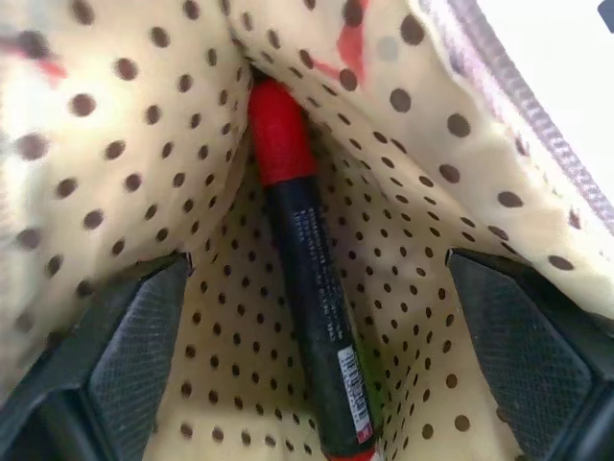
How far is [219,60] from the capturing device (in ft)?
0.297

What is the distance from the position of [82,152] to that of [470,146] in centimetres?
6.6

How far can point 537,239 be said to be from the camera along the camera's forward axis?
0.066 m

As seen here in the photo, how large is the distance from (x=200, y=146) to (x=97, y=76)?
33mm

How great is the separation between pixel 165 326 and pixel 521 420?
7.3cm

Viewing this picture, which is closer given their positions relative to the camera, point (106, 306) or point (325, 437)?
point (106, 306)

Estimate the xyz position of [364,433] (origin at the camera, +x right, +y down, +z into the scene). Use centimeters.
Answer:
(2.1, 7.0, 12.8)

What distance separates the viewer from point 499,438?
0.088 meters

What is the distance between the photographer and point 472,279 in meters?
0.089

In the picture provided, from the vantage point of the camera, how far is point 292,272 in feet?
0.403

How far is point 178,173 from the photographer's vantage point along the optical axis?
0.092m

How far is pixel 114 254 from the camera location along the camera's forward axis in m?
0.080

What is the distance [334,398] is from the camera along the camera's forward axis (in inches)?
5.02

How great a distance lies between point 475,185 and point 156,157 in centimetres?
6.4

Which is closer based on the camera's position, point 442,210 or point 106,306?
point 106,306

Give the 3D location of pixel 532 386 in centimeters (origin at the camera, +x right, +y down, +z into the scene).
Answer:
(4.2, 2.8, 6.7)

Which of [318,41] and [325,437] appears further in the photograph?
[325,437]

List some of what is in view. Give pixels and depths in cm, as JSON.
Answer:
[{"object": "black marker", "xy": [312, 289], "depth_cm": 12.2}]
